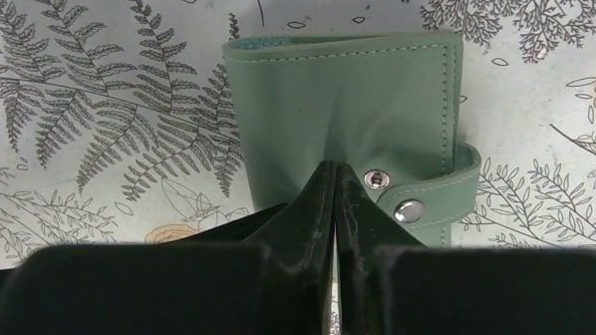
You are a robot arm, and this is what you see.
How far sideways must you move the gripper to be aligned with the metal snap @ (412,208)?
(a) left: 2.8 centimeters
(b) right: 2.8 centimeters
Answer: (b) right: 2.8 centimeters
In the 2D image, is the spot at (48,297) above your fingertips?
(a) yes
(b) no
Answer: (b) no
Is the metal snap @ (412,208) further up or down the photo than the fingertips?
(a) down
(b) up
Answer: (a) down
